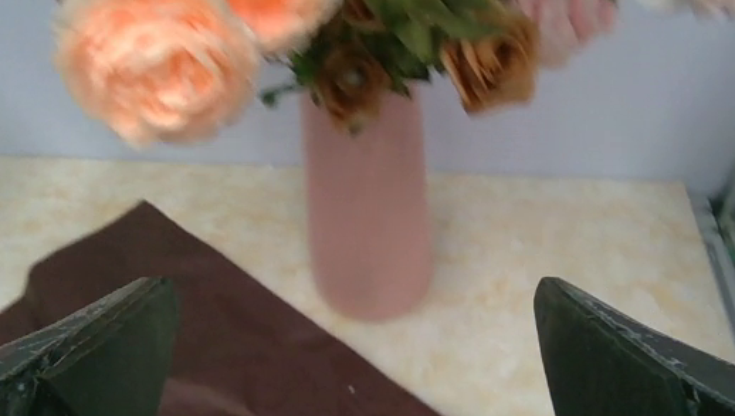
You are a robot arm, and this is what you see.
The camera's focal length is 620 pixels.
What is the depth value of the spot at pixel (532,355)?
59.0 cm
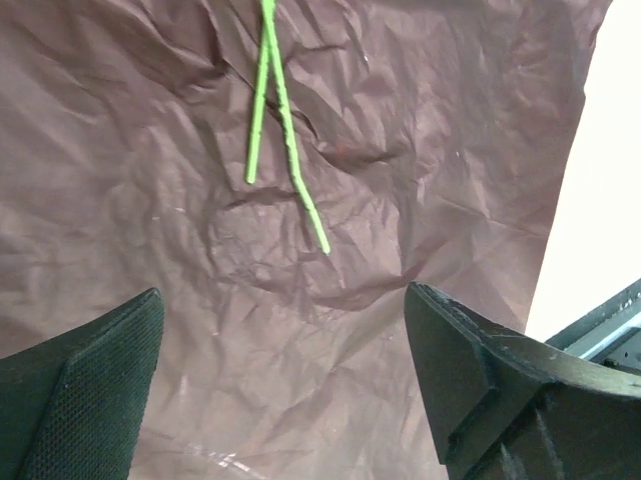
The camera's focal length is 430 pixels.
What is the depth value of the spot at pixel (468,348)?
10.1 cm
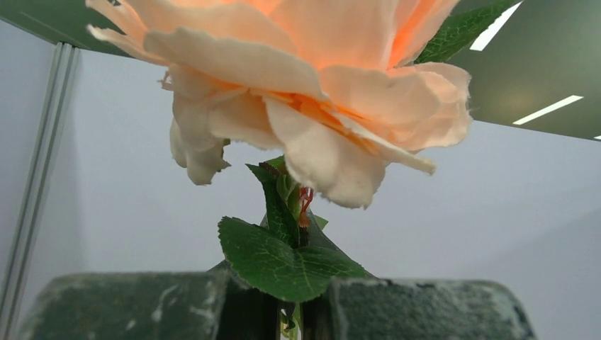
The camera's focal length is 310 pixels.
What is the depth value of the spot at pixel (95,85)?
73.1 cm
